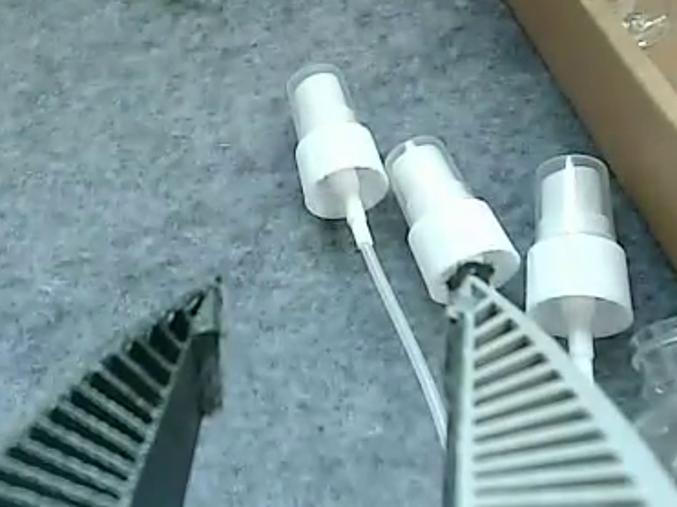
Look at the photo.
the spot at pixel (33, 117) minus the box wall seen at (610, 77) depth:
5.6 cm
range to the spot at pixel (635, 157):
20.9 cm
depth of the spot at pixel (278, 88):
25.5 cm
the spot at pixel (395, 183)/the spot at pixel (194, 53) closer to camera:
The spot at pixel (395, 183)
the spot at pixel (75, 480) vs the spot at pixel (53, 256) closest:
The spot at pixel (75, 480)
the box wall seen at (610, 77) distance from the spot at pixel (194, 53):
13.0 cm
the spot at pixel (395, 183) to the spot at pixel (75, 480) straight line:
14.8 cm
